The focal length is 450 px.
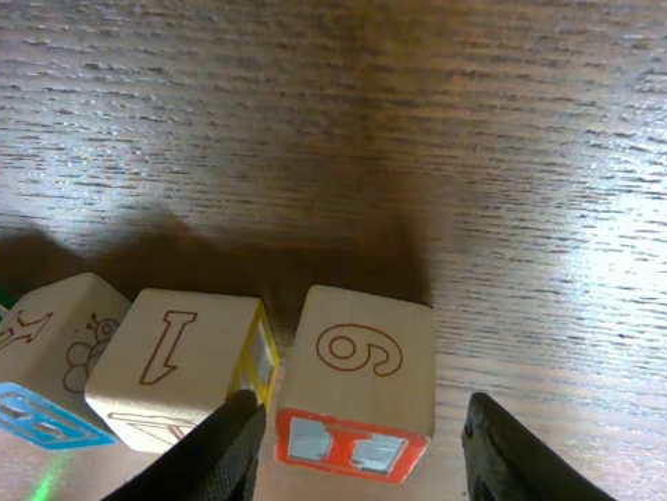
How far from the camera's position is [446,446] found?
0.515ft

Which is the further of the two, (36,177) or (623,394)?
(623,394)

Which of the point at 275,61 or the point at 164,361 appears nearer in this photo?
the point at 275,61

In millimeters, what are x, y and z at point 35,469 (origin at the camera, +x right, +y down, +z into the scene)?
(-165, 122, 260)

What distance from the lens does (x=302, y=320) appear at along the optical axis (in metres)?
0.097

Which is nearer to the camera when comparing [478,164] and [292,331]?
[478,164]

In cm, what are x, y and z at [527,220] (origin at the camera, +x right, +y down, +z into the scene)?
(3.7, -0.6, 8.3)

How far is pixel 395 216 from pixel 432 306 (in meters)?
0.028

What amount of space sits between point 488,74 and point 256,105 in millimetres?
37

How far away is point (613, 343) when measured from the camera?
0.104 metres

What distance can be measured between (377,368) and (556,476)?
0.126 ft

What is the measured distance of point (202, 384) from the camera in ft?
0.311

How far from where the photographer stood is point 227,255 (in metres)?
0.104

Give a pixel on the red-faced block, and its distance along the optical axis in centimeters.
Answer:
(357, 369), 9.0 centimeters

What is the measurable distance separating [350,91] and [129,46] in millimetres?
36

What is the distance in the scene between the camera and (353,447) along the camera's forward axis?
89mm

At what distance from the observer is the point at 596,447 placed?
5.59 inches

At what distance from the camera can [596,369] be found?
112mm
